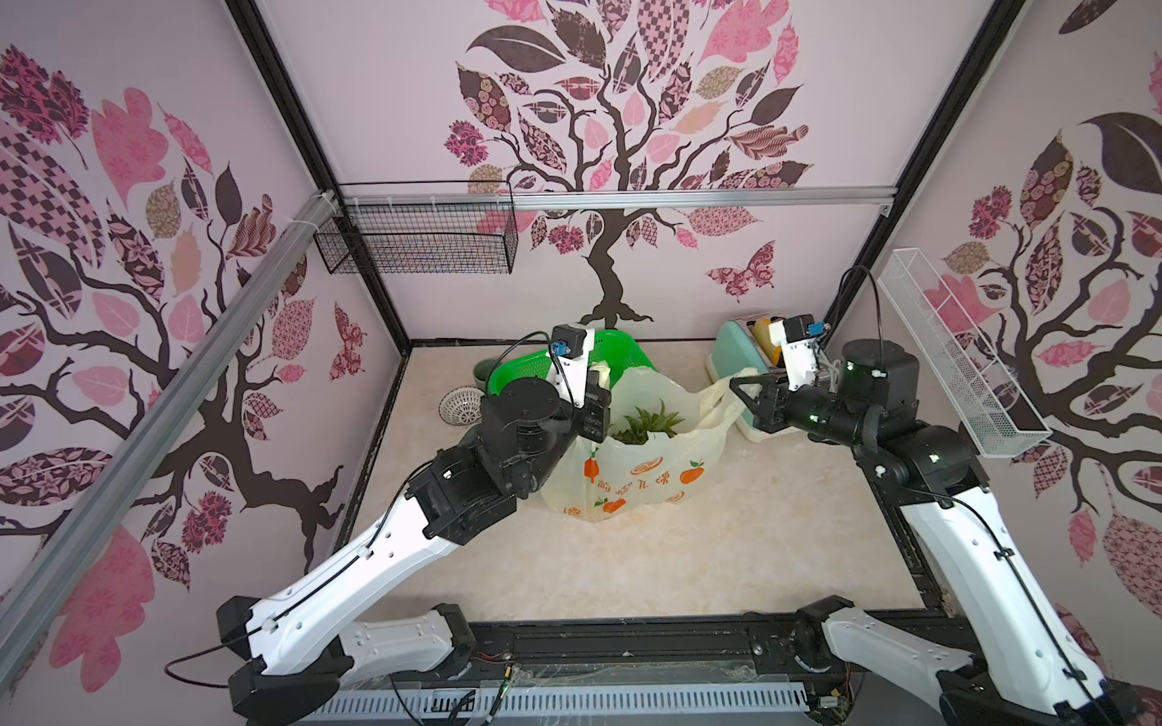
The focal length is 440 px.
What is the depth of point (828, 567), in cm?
85.0
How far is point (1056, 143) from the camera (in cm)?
64.5
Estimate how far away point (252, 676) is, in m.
0.36
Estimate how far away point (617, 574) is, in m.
0.85
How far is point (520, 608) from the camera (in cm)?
80.7
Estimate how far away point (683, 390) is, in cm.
76.0
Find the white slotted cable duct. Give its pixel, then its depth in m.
(377, 706), 0.709 m
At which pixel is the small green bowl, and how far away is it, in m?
(484, 369), 1.072 m
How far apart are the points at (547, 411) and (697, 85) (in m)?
0.73
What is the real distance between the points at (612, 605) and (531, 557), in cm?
18.2
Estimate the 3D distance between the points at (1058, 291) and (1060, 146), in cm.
21.2
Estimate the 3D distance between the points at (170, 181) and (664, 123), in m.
0.78
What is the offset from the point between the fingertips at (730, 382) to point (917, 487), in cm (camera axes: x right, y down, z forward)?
10.9, 10.1, -22.3
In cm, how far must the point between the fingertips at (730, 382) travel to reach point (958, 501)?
29.6
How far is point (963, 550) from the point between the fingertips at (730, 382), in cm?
31.8
